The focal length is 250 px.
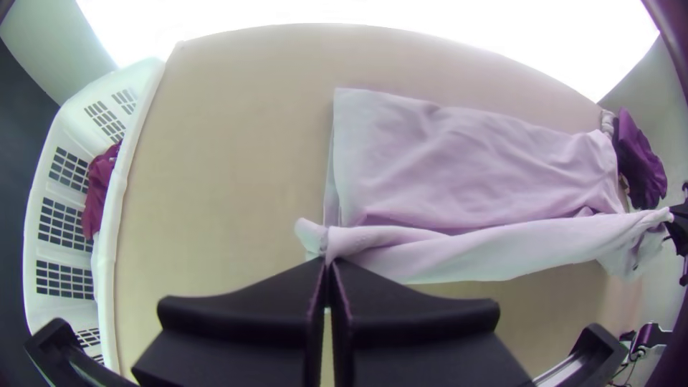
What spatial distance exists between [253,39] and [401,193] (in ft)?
1.03

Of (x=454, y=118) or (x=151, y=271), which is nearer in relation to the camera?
(x=151, y=271)

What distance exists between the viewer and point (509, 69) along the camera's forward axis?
12.68 inches

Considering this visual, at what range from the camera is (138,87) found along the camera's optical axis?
31.1 centimetres

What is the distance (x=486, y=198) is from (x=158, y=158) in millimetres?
373

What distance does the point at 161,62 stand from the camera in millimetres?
291

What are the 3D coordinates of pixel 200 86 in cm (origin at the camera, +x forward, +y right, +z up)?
(27.9, -17.2, 15.2)

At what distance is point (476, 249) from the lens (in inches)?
4.33

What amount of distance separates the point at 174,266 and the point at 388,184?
0.23 m

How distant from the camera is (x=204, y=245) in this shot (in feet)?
0.72

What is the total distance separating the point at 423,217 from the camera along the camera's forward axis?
0.657 feet

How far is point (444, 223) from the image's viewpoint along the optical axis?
0.20m

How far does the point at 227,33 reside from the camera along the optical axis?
1.040ft

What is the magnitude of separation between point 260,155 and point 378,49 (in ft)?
0.76

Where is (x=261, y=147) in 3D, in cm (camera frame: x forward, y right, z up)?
(25.2, -6.9, 5.4)

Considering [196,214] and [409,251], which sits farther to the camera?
[196,214]

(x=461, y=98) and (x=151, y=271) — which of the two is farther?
(x=461, y=98)
